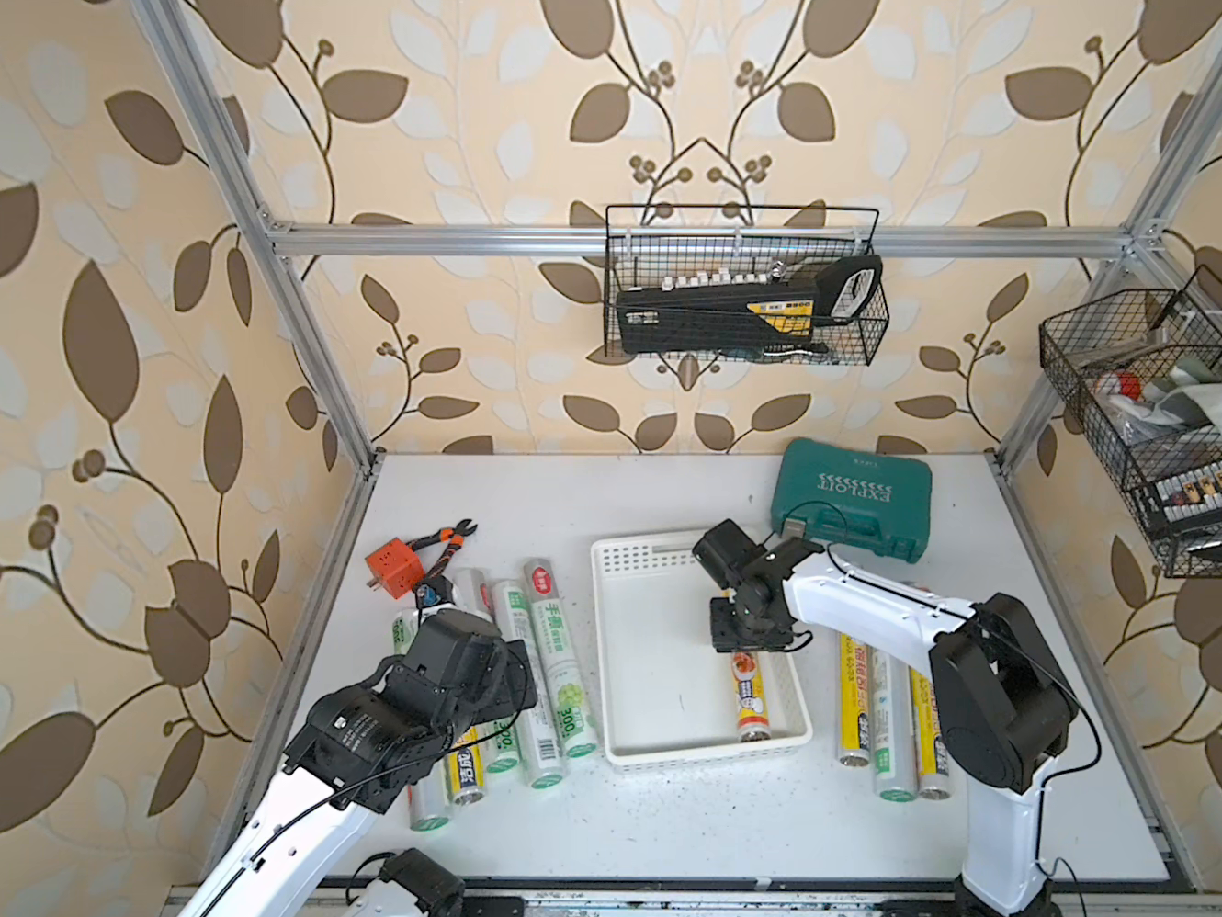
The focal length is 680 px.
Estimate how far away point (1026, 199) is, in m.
0.906
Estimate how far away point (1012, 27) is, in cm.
75.5
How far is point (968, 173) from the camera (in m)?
0.879
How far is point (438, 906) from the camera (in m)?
0.646
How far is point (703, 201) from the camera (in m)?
0.905
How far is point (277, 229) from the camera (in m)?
0.920
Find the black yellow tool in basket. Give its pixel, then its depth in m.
(773, 308), 0.824 m
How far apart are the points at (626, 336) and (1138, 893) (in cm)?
92.7
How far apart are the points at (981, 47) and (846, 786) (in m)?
0.895
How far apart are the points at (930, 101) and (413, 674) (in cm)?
86.2
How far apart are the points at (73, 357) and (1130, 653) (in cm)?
133.0
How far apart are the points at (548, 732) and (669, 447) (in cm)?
59.5
